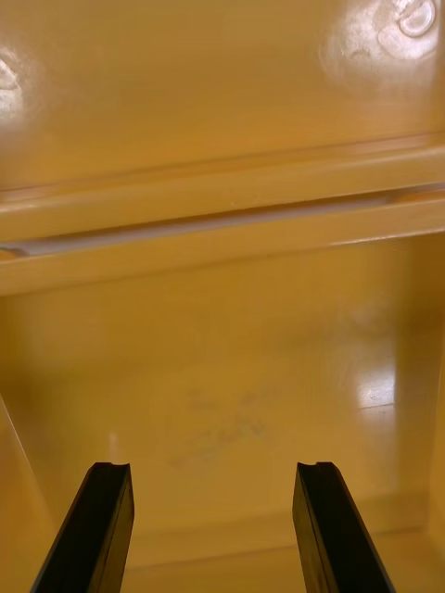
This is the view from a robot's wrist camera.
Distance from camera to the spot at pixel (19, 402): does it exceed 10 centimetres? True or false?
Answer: True.
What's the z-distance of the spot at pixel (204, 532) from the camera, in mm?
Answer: Approximately 293 millimetres.
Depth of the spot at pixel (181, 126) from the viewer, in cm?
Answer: Approximately 19.3 centimetres.
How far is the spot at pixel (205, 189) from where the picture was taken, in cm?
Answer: Approximately 14.3 centimetres.
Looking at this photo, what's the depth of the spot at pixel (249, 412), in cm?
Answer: Approximately 25.7 centimetres.
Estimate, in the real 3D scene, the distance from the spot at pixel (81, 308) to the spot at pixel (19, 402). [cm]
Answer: Approximately 8.3 centimetres.
